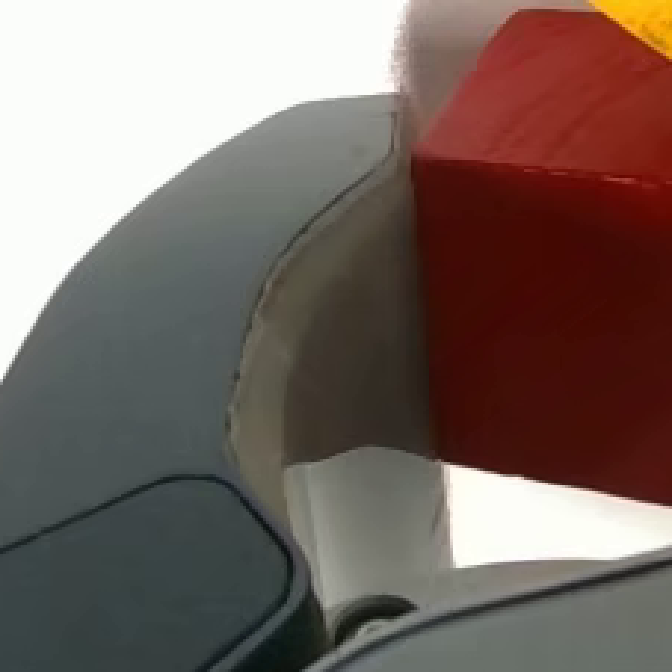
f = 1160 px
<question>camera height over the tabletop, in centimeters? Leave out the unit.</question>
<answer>13.1</answer>
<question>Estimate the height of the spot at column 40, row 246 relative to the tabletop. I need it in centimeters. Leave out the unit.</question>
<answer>0.0</answer>
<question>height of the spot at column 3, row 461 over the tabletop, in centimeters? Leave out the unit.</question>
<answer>8.7</answer>
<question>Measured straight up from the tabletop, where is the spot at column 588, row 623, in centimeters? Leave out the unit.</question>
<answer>9.1</answer>
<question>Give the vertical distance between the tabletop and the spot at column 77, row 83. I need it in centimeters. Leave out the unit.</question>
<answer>0.0</answer>
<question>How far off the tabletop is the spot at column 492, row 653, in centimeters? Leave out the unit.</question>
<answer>9.4</answer>
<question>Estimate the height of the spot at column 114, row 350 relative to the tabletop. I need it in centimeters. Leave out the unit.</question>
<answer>7.6</answer>
